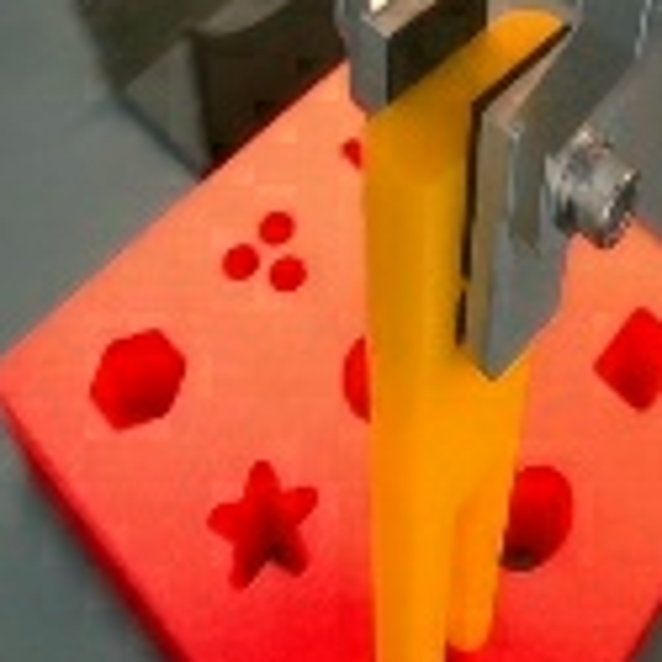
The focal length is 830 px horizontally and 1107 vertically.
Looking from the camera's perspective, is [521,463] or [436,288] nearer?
[436,288]

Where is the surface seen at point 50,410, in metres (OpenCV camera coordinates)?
(-0.103, 0.023, 0.317)

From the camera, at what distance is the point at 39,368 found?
1.069 ft

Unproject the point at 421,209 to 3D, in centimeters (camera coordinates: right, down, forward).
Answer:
(1.3, -1.3, 11.8)

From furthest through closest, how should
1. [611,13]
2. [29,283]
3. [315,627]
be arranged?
1. [29,283]
2. [315,627]
3. [611,13]

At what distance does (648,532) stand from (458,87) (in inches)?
7.89

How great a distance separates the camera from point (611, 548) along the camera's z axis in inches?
11.08

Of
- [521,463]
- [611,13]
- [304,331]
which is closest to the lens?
[611,13]

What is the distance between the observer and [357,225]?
357 millimetres

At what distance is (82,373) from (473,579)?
0.173 m

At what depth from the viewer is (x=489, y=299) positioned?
123mm

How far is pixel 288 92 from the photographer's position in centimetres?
43.9

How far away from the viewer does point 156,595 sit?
280 millimetres

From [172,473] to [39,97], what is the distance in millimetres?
240

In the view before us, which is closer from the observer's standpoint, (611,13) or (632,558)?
(611,13)

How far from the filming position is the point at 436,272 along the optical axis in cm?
12.6

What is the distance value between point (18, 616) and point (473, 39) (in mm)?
274

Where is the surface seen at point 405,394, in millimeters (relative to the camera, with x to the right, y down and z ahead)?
(13, 8, 145)

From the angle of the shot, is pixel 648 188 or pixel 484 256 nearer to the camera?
pixel 484 256

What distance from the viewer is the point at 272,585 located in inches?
11.00

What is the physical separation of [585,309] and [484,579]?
141 millimetres

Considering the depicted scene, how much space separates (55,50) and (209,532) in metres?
0.288

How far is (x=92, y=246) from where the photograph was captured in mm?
424
